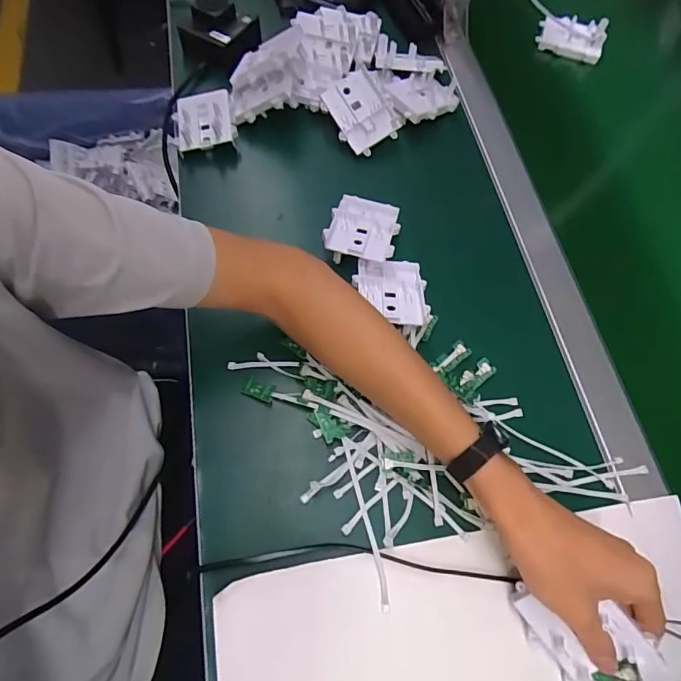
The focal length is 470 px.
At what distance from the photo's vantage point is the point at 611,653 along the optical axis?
31.4 centimetres

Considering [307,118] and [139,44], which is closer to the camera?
[307,118]

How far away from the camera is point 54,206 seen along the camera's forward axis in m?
0.26

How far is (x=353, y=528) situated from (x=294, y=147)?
40.8cm

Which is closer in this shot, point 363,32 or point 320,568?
point 320,568

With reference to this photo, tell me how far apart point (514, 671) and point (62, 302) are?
41.1 cm

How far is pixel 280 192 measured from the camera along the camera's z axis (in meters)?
0.52

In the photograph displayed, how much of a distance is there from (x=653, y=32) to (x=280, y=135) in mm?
698

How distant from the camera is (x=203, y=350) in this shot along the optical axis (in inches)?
16.46

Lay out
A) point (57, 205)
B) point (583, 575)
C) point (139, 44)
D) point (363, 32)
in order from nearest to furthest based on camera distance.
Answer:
1. point (57, 205)
2. point (583, 575)
3. point (363, 32)
4. point (139, 44)

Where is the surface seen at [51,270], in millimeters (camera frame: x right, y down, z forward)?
(-168, -41, 271)

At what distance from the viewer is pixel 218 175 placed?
521 mm

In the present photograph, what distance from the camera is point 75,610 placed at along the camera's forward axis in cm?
40.4

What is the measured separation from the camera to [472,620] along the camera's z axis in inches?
13.86

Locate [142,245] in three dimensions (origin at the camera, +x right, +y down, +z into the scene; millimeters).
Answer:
(-125, -60, 292)

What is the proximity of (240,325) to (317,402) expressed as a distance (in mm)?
105

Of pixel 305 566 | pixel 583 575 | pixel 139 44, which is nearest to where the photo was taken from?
pixel 583 575

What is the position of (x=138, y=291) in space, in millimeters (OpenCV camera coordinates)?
(-131, -32, 301)

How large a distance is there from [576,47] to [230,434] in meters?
0.66

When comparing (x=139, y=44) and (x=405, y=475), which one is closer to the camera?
(x=405, y=475)

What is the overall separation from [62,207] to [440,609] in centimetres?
37.5

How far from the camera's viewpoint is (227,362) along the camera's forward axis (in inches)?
16.46

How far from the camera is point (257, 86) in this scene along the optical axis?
0.52 meters
